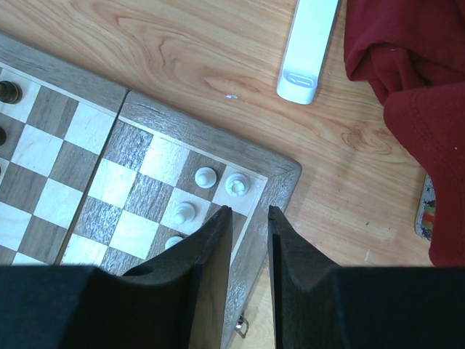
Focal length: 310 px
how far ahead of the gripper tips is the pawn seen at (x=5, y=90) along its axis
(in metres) 0.103 metres.
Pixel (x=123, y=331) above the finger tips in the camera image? No.
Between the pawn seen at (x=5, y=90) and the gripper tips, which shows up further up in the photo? The pawn seen at (x=5, y=90).
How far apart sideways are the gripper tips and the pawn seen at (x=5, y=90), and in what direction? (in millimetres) 175 millimetres left.
